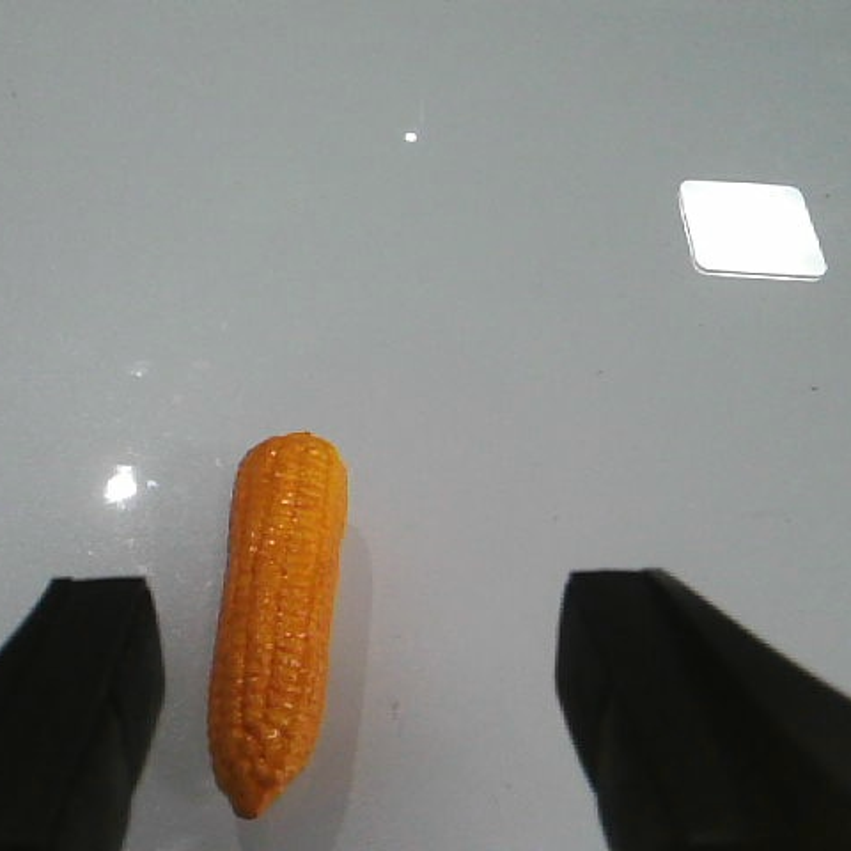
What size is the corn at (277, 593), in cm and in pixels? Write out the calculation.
True size ≈ 13.4 cm
Edge pixels: (253, 815), (296, 433)
Size in pixels = √((296 − 253)² + (815 − 433)²) = 384 px
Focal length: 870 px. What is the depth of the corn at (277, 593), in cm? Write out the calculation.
Depth = focal length × true size ÷ size in pixels = 870 × 13.4 ÷ 384 = 30.4 cm
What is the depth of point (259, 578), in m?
0.304
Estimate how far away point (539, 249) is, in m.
0.461
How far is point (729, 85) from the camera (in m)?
0.549
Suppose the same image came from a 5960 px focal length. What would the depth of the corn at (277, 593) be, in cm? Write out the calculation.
Depth = focal length × true size ÷ size in pixels = 5960 × 13.4 ÷ 384 = 208.0 cm
